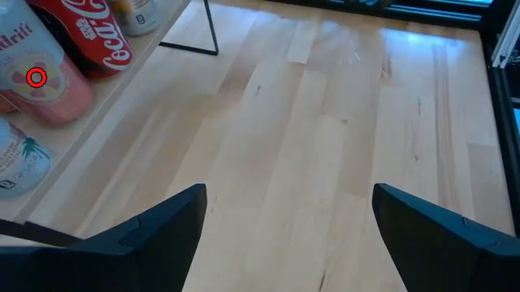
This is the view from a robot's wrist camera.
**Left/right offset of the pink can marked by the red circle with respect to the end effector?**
20.0 centimetres to the left

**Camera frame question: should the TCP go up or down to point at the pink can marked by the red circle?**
up

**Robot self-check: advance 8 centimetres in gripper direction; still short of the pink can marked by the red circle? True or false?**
true

